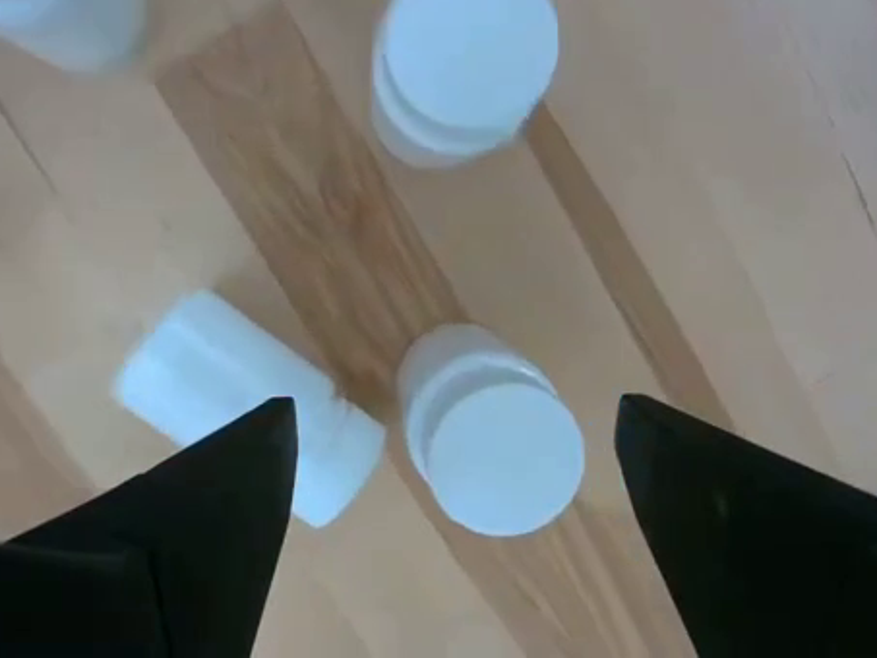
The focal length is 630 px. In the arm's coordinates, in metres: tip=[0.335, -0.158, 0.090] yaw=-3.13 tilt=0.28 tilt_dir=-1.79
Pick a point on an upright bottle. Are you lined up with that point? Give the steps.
Upright bottle: at (496, 438)
Going straight down, the gripper lands at: (441, 387)
Gap right in the picture ≈ 0.012 m
Gap up in the picture ≈ -0.010 m
Picture right, in the arm's axes = (cos(yaw), sin(yaw)) = (cos(-3.13), sin(-3.13)) = (-1.000, -0.012)
Picture up, in the arm's axes = (-sin(yaw), cos(yaw)) = (0.012, -1.000)
Move = gap right · picture right + gap up · picture up = 0.012 · (-1.000, -0.012) + (-0.010) · (0.012, -1.000) = (-0.012, 0.010) m
Goal = tip + move = (0.335, -0.158) + (-0.012, 0.010) = (0.323, -0.148) m
Distance to move = √((-0.012)² + 0.010²) = 0.016 m
Lined up (within 0.02 m)? 0.016 < 0.02, so yes
